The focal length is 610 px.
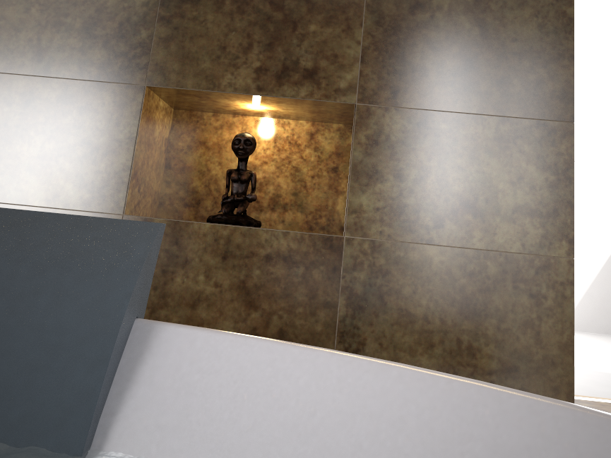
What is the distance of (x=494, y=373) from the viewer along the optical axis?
1587 mm

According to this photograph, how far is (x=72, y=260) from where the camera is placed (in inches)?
32.5

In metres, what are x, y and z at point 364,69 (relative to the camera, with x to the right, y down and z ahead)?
(0.16, -0.43, 1.63)

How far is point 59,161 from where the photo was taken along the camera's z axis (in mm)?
1672

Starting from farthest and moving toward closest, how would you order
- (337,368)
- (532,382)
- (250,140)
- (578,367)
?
(578,367) > (250,140) > (532,382) > (337,368)

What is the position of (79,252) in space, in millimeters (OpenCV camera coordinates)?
(-296, 28, 834)

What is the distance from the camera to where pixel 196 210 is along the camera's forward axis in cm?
194

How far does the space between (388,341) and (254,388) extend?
36.9 inches

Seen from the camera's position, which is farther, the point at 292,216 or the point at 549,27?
the point at 292,216

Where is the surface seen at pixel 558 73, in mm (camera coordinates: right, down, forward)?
(692, -417, 1602)

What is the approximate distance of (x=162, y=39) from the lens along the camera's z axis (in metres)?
1.67

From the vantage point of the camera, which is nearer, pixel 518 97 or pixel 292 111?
pixel 518 97

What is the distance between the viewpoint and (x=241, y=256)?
1.63 m

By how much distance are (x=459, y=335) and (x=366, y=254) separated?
300mm

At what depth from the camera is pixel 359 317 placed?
1.61 metres

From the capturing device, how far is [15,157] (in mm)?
1679

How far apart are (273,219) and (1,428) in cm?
124

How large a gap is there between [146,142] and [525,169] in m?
1.05

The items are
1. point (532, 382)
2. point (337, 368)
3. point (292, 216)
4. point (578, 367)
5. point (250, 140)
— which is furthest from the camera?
point (578, 367)

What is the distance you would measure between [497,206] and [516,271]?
17 centimetres

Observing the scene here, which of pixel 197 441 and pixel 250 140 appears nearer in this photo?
pixel 197 441

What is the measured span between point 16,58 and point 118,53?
29cm

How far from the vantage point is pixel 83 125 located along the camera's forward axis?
1.67 meters
